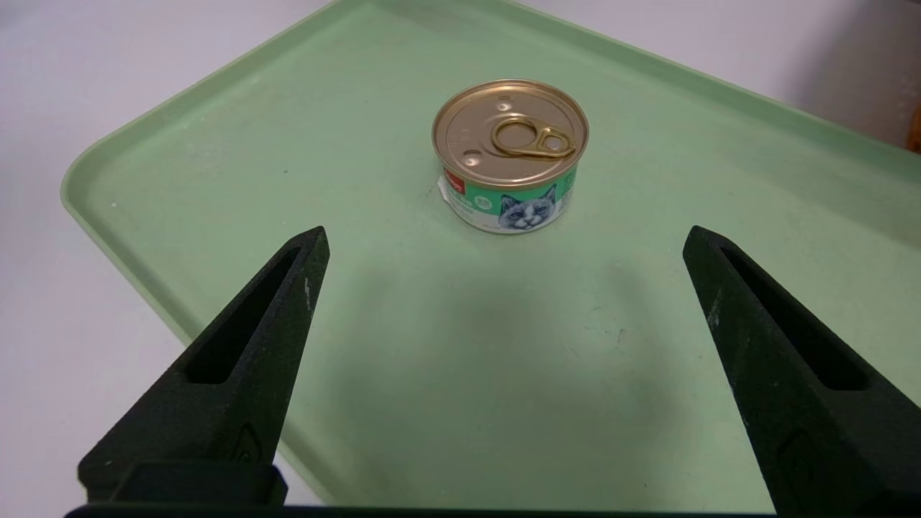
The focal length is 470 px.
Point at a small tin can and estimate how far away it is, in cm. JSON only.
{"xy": [509, 128], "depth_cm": 20.0}
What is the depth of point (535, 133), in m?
0.197
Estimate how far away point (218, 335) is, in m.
0.082
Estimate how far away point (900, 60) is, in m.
0.267
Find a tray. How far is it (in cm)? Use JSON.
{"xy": [513, 385], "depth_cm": 17.4}
